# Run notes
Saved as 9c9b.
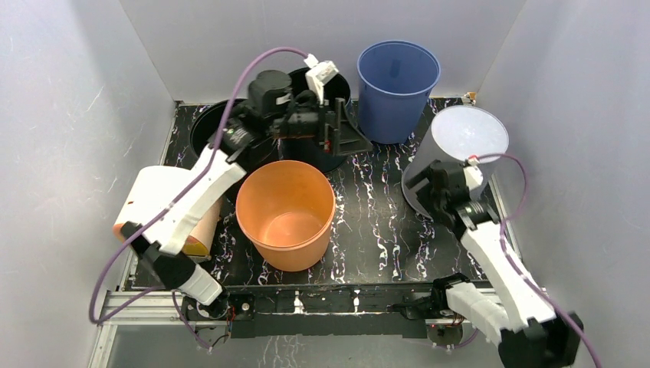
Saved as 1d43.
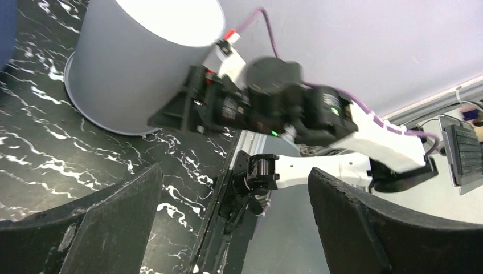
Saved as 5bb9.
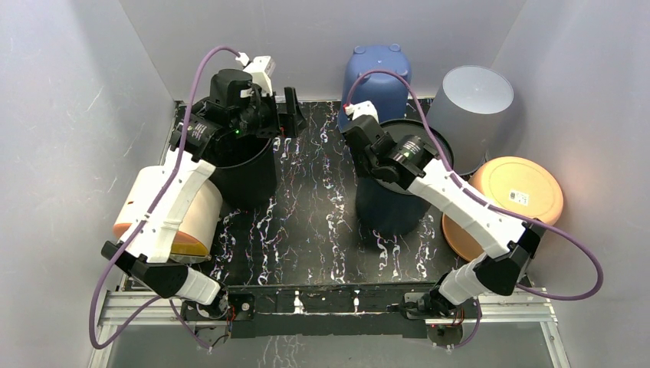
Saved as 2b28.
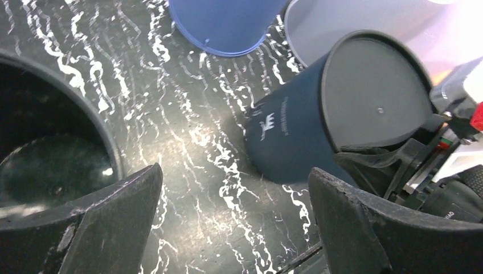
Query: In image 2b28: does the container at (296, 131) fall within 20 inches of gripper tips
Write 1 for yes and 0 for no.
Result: 1
